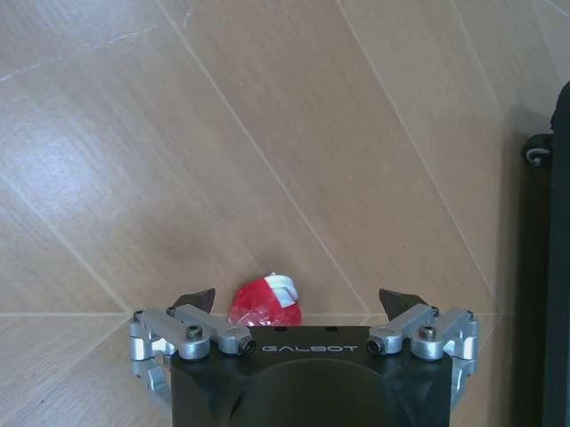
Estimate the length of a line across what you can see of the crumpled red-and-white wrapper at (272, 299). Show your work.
Physical span ≈ 4.6 cm
Endpoints: (233, 300), (297, 299)
Span in pixels = sqrt((297 - 233)^2 + (300 - 299)^2) = 64 px
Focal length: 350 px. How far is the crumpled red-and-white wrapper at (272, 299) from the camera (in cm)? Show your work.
Depth = focal length * physical span / span in pixels = 350 * 4.6 / 64 = 25.2 cm
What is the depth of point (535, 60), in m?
0.431
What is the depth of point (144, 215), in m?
0.238
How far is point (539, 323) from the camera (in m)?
0.443
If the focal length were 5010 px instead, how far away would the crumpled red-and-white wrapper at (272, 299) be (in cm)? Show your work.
Depth = focal length * physical span / span in pixels = 5010 * 4.6 / 64 = 360.1 cm
